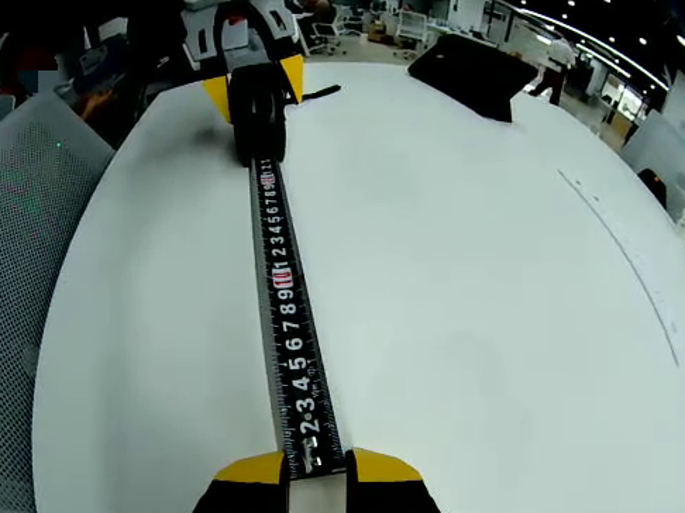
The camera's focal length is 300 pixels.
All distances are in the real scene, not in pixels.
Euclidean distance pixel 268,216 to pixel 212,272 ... 5 centimetres.
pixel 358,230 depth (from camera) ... 21 centimetres.
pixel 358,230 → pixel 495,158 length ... 20 centimetres.
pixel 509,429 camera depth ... 13 centimetres.
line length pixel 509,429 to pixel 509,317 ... 7 centimetres.
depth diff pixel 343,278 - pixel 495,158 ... -11 centimetres.
